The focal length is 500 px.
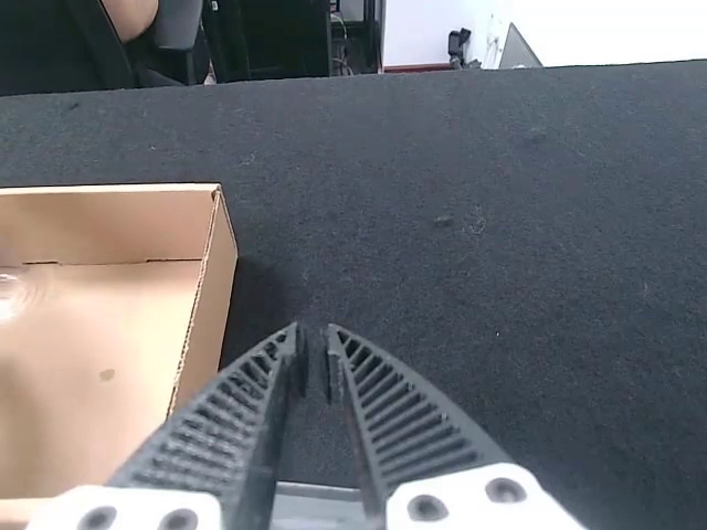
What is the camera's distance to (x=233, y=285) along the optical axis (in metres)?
0.250

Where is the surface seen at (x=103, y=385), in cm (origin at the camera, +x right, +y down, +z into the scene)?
(-10.5, 5.4, 22.0)

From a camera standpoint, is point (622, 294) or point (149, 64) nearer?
point (622, 294)

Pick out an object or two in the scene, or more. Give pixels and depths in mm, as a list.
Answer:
- worktop (496, 221): 271 mm

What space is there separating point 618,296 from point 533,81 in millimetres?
180

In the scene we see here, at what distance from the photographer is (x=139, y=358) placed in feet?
0.745

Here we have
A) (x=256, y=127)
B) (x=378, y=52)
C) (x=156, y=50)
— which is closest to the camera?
(x=256, y=127)

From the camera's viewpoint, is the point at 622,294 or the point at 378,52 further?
the point at 378,52

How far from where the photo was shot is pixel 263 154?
312 mm

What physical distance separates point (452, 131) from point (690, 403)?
0.195m

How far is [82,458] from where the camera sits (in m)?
0.201

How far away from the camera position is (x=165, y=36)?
0.570 metres

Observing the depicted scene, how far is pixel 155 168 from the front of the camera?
1.008 ft

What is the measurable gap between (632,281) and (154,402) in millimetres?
228

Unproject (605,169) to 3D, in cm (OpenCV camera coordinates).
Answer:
(15.1, -5.3, 29.3)

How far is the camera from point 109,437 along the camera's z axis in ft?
0.673

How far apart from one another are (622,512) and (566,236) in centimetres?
13.2

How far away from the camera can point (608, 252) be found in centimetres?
25.5
